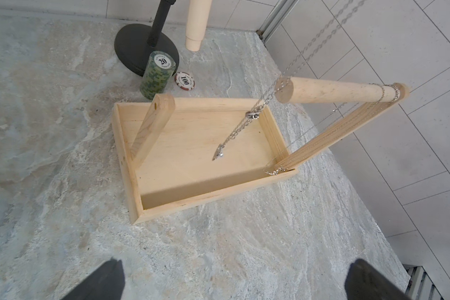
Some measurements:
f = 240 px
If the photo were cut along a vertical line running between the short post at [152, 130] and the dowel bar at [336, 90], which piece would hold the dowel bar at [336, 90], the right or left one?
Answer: Right
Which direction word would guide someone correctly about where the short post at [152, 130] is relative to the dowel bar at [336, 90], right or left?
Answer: Left
